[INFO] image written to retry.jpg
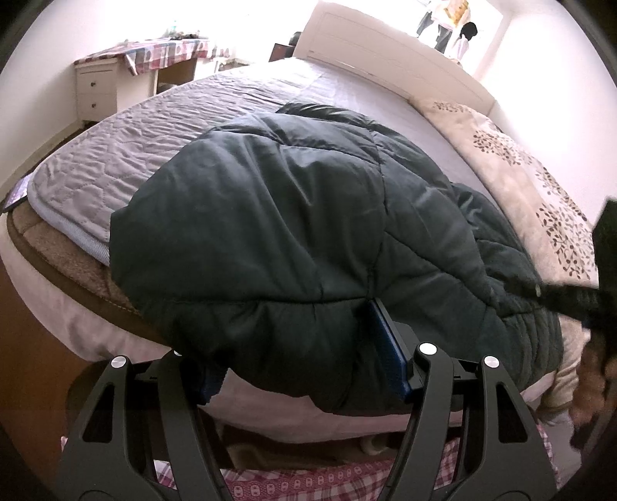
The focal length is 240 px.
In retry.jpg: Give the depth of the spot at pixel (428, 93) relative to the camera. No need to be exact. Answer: 57 in
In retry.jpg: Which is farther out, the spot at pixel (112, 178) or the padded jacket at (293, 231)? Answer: The spot at pixel (112, 178)
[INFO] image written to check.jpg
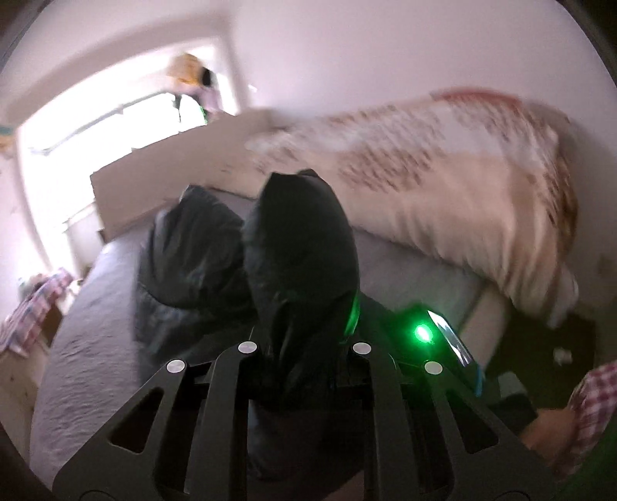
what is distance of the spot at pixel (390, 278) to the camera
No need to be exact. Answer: 16 in
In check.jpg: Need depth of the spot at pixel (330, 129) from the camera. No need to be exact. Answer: 38 in
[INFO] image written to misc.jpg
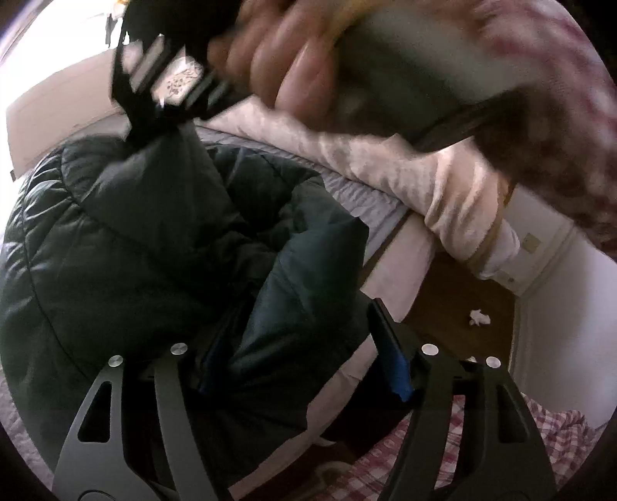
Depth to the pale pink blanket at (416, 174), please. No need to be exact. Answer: 11 in
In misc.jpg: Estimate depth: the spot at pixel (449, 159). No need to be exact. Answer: 10 in
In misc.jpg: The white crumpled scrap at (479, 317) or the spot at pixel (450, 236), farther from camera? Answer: The white crumpled scrap at (479, 317)
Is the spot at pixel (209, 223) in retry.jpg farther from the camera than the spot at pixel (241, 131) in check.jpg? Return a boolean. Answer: False
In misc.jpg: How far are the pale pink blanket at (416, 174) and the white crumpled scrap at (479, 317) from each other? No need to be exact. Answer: 34 in
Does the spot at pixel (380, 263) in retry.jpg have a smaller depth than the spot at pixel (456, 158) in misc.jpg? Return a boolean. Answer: True
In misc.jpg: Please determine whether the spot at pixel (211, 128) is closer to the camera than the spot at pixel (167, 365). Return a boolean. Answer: False
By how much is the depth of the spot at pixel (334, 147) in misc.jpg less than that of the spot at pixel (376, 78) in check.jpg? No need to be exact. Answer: 23 in
